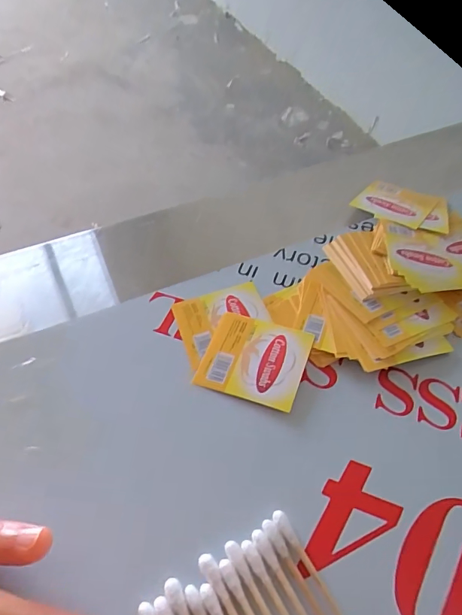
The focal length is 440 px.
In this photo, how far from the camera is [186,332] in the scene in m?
0.21

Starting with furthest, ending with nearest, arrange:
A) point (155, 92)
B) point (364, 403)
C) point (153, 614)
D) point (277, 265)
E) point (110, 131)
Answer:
point (155, 92)
point (110, 131)
point (277, 265)
point (364, 403)
point (153, 614)

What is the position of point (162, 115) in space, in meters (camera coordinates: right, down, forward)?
(-0.204, -0.570, 1.300)

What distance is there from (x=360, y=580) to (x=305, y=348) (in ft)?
0.29

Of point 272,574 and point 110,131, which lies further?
point 110,131

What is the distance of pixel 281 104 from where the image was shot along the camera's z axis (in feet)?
3.77

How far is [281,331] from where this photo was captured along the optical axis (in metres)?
0.20

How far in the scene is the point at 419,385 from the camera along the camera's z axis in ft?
0.61

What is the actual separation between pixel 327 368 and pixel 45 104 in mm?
1309

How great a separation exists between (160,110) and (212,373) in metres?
1.26

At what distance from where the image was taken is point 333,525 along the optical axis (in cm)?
15.4

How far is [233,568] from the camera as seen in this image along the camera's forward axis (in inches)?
5.64

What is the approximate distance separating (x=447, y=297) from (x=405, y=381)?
0.05 meters

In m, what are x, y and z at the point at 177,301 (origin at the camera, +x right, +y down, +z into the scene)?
(-0.026, -0.003, 0.218)

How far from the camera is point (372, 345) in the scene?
0.626ft

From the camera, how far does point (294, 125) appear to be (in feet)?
3.82

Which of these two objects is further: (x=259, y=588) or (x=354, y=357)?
(x=354, y=357)

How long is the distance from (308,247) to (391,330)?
68mm

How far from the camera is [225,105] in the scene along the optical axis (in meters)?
1.19

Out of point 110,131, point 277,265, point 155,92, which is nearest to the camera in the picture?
point 277,265

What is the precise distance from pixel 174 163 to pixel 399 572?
1037 millimetres

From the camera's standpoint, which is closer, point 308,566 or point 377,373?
point 308,566

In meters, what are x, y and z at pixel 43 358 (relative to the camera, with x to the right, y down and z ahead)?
(-0.084, 0.023, 0.197)
